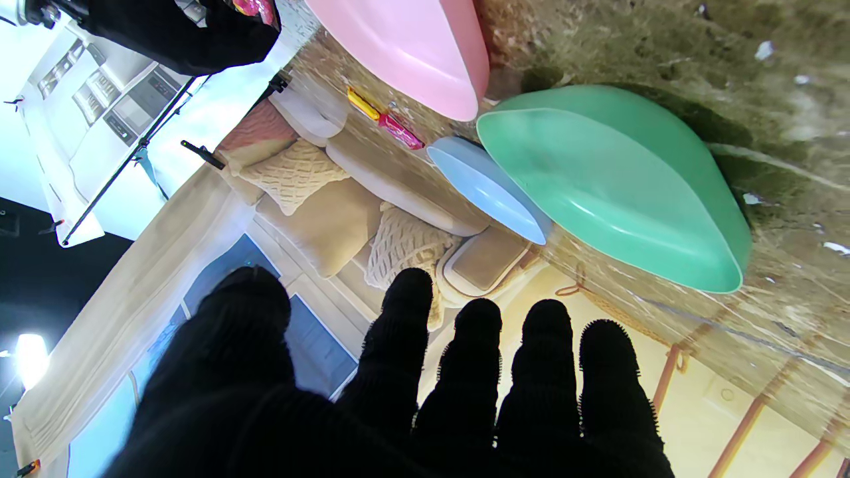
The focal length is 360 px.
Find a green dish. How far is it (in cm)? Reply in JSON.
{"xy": [606, 160], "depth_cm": 18.0}
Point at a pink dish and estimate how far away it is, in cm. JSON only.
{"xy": [414, 40], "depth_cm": 20.2}
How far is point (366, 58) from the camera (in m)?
0.228
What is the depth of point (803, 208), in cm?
12.5
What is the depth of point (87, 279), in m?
2.795
